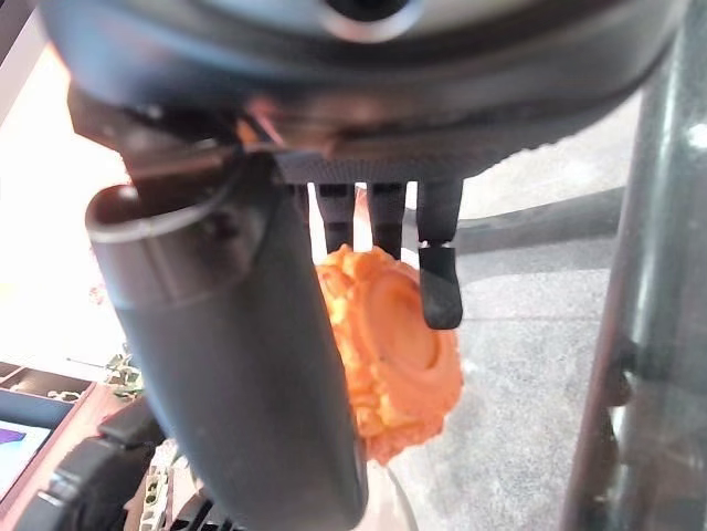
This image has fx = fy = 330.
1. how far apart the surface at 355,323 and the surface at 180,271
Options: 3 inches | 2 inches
3 inches
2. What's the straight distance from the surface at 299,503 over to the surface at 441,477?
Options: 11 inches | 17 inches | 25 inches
25 inches
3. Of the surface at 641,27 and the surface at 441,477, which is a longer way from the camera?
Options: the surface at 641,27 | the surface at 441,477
the surface at 441,477
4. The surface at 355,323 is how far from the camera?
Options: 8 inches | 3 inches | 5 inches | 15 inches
5 inches
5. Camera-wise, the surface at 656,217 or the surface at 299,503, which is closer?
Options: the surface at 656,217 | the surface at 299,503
the surface at 299,503
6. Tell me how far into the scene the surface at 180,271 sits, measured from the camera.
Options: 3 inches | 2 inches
2 inches
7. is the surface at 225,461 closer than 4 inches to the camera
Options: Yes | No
Yes
